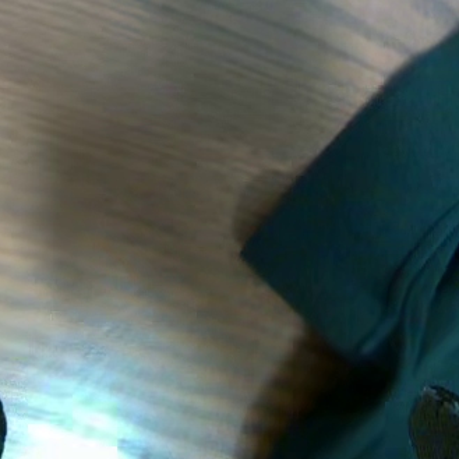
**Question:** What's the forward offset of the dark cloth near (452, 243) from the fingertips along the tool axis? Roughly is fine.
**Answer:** Roughly 11 cm.

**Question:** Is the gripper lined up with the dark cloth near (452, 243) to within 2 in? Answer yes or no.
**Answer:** No.

